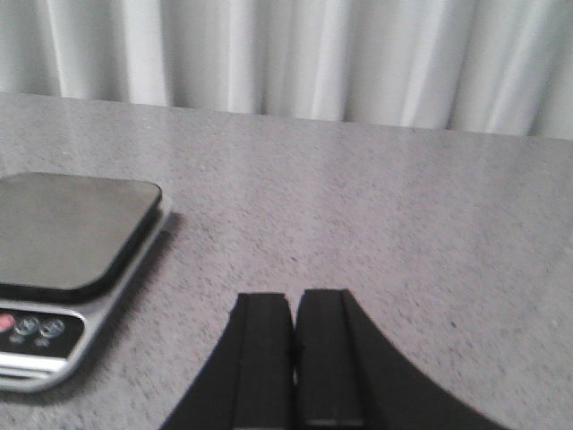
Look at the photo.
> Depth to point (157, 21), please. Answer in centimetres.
62.8 centimetres.
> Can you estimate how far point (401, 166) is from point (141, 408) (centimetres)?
40.3 centimetres.
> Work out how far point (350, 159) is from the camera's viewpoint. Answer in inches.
21.6 inches.
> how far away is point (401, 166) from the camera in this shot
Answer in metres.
0.539 metres.
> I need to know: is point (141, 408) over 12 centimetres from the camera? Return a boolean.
True
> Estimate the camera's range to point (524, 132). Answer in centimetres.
67.4 centimetres.
